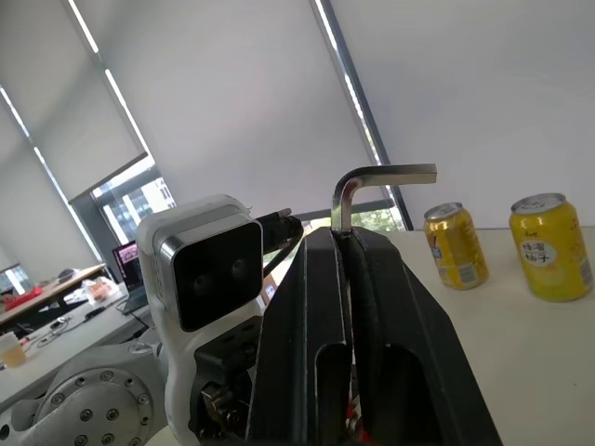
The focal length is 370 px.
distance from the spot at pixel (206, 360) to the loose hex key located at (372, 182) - 0.101 m.
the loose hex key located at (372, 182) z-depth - 0.101 m.
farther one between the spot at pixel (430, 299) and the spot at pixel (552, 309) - The spot at pixel (552, 309).
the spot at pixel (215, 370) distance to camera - 0.145 m.
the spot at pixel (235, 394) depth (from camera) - 0.140 m.
